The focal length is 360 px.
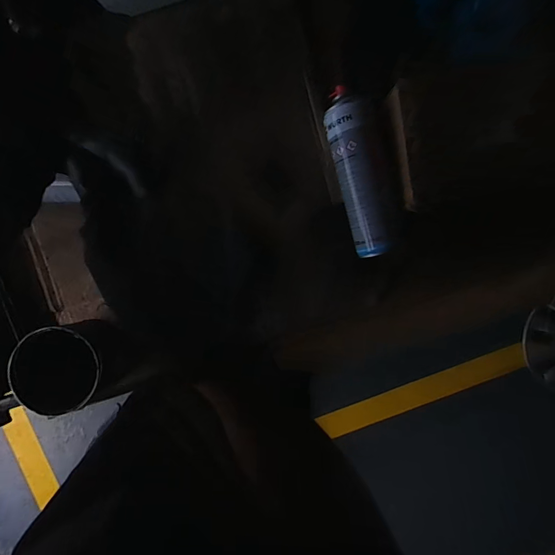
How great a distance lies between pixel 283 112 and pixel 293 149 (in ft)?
0.162

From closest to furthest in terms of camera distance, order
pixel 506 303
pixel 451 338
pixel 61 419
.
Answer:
1. pixel 506 303
2. pixel 451 338
3. pixel 61 419

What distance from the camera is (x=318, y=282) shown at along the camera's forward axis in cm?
49.3

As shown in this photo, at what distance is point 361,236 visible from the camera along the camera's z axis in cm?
47.6

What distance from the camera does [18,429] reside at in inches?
54.78

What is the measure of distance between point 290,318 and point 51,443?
4.436 feet

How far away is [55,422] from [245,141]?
4.572 ft

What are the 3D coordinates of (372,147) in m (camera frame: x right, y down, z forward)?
(0.122, -0.167, 0.466)

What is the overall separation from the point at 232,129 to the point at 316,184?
13.8 cm

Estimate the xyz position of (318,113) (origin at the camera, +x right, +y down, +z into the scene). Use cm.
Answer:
(5.5, -22.2, 49.1)

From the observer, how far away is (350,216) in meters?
0.484

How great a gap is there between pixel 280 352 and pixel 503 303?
42.1 centimetres

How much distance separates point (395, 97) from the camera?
45.3 centimetres

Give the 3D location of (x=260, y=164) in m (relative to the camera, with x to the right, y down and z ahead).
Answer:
(-0.023, -0.156, 0.500)

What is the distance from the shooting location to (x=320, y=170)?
505 mm

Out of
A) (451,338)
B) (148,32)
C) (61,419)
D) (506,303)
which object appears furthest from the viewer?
(61,419)

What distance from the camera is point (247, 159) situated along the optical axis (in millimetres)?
501

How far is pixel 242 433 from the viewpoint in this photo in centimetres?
48.6

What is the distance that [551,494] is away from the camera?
0.361 metres

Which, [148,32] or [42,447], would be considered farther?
[42,447]

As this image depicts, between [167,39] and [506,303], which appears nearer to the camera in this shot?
[167,39]

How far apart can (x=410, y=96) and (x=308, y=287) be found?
272mm
